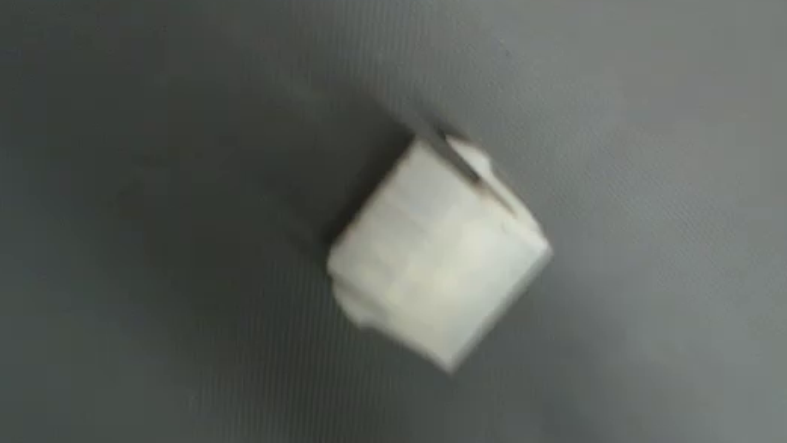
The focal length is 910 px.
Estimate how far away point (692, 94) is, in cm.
14.0
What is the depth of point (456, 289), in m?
0.136
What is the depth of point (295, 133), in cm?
13.9
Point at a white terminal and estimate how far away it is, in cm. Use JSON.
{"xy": [437, 253], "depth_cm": 13.3}
